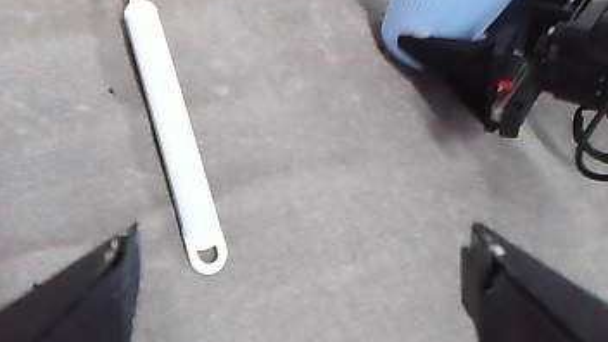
Relative to the TCP, is the handle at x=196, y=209 off to the right? Return JSON.
Answer: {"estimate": false}
Would the gripper still be short of the handle after advancing 50 cm in the direction it points? Return JSON.
Answer: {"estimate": false}
